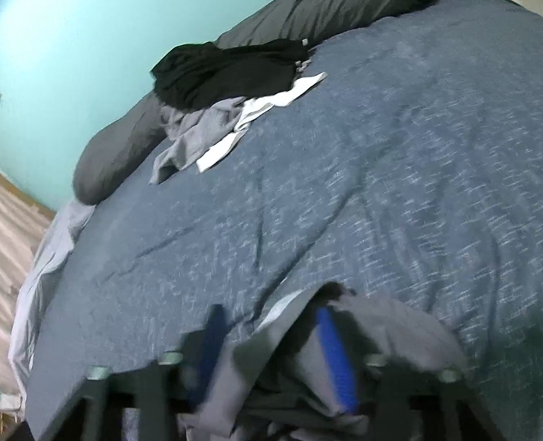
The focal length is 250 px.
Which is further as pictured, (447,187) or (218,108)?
(218,108)

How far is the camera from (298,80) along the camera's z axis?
49.1cm

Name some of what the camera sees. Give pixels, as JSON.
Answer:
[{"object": "teal wall", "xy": [70, 49]}]

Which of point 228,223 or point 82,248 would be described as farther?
point 82,248

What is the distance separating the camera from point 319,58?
53.6 centimetres

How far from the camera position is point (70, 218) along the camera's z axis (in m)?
1.024

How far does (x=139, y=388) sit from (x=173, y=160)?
519 millimetres

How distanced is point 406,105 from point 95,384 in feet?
1.112

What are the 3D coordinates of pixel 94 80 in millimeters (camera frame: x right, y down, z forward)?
(-881, -740, 887)

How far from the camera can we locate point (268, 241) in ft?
0.760

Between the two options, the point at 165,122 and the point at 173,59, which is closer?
the point at 173,59

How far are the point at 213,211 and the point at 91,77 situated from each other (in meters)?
1.236

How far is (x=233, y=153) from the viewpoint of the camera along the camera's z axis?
418 mm

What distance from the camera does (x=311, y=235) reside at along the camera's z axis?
20.7 cm

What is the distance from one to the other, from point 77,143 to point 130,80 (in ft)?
1.814

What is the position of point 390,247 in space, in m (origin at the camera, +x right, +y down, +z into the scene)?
(0.083, 0.018, 0.161)

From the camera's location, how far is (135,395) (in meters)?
0.055

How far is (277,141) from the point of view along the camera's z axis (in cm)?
35.0
